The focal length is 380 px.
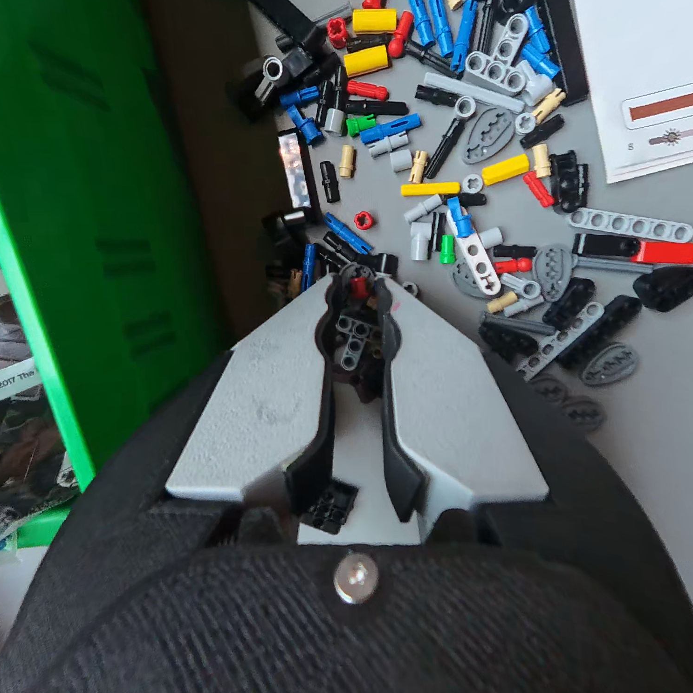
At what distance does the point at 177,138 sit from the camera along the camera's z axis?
0.499 feet

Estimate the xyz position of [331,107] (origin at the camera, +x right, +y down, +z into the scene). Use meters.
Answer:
(-0.006, -0.096, 0.141)

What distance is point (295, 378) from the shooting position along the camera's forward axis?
8.9 cm

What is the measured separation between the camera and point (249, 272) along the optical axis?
0.170 m

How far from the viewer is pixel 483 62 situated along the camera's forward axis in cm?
12.7

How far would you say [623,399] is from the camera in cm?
16.6

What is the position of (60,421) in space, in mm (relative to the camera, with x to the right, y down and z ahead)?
(-57, 14, 80)

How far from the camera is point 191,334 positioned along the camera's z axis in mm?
137

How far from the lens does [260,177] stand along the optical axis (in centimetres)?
15.7

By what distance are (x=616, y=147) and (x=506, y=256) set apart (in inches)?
2.20

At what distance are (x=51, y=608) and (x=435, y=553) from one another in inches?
2.05

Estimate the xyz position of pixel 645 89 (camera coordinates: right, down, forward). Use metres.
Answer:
(0.112, -0.097, 0.128)

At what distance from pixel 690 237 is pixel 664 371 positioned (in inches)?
2.25

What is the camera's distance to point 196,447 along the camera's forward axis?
7.4cm

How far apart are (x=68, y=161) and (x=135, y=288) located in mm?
34

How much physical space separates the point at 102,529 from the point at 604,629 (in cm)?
7.1

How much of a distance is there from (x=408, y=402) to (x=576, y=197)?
117 millimetres

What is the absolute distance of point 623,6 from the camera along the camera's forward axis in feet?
0.399
